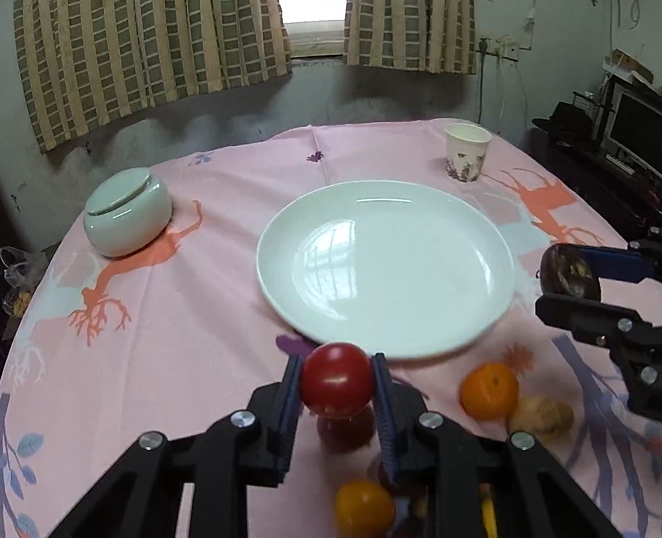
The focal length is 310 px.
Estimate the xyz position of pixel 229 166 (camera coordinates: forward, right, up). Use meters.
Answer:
(0.486, -0.173, 0.177)

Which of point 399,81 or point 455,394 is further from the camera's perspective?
point 399,81

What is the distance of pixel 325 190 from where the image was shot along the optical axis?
371mm

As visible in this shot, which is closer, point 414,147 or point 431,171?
point 431,171

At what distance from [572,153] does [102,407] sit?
1.542m

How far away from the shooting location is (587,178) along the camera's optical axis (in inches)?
32.51

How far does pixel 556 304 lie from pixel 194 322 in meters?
0.282

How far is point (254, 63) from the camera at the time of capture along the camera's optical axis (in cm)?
70.6

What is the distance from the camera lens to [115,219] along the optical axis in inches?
12.38

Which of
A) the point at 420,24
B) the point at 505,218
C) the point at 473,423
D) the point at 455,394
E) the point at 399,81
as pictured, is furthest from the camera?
the point at 399,81

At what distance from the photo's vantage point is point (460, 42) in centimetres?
72.9

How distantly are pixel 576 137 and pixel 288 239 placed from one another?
125.3 cm

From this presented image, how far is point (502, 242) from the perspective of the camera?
286 millimetres

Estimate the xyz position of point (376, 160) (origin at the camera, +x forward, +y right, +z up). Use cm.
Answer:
(47.4, 7.2, 17.6)

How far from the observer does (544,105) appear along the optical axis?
3.317 ft

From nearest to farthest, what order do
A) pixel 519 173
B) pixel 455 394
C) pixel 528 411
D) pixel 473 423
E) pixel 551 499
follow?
pixel 551 499 → pixel 528 411 → pixel 473 423 → pixel 455 394 → pixel 519 173

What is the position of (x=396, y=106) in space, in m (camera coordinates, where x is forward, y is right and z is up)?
(0.988, 0.232, 0.590)

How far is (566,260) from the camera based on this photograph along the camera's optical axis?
0.126m

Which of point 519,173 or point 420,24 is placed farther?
point 420,24

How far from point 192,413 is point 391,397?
189mm

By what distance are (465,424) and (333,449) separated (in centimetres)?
9.8

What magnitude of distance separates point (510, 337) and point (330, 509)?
0.208m

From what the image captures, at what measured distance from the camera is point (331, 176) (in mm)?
440
